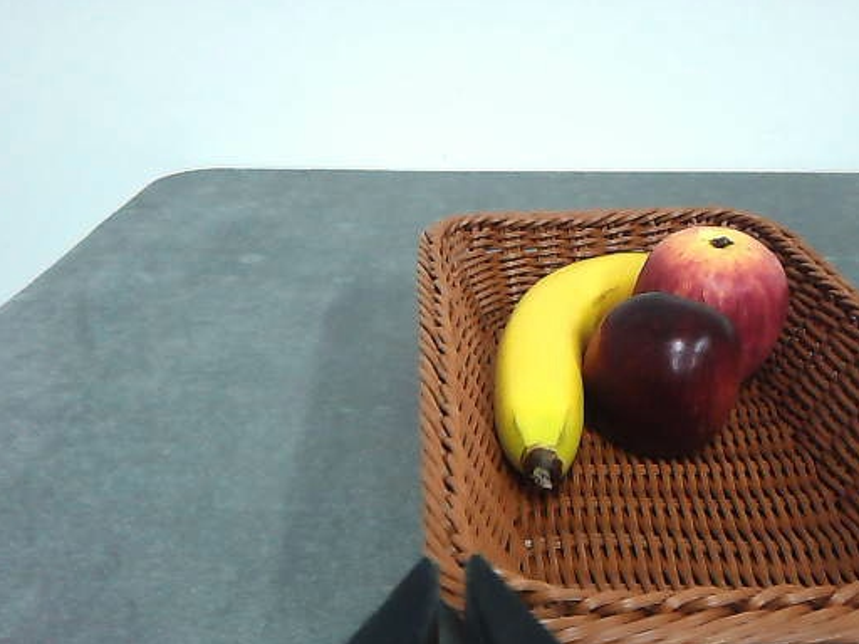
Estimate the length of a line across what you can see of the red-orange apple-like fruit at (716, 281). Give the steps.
Physical span ≈ 6.7 cm
Opposite edges: (664, 240), (779, 332)
Span in the image = √((779 - 664)² + (332 - 240)²) = 147 px
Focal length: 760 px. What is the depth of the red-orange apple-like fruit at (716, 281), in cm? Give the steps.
Depth = focal length · physical span / span in the image = 760 · 6.7 / 147 = 34.6 cm
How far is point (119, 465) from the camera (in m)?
0.339
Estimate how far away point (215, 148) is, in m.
0.708
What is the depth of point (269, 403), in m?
0.382
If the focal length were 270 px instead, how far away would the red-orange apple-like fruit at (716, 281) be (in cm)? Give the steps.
Depth = focal length · physical span / span in the image = 270 · 6.7 / 147 = 12.3 cm
